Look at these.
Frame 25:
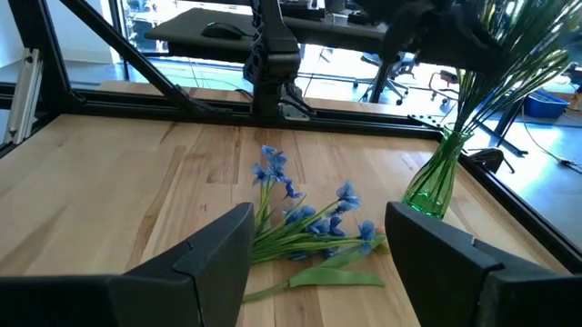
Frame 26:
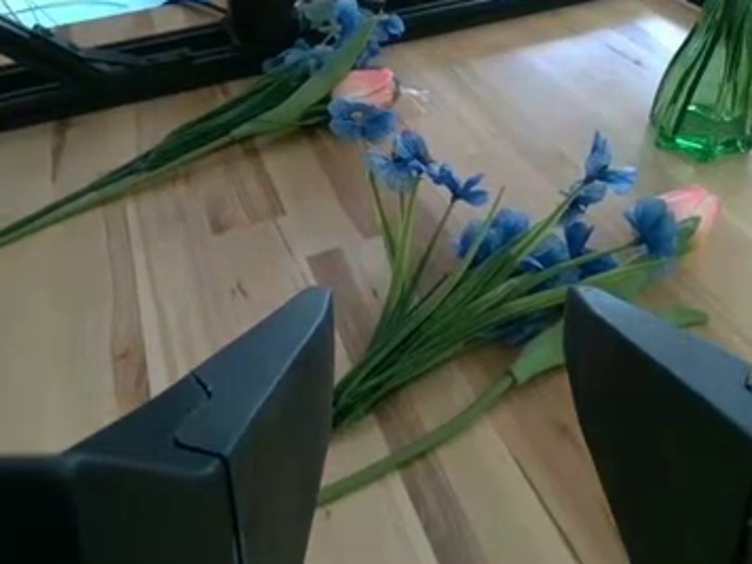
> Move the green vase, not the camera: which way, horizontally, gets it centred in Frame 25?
left
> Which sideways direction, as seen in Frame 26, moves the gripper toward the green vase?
right
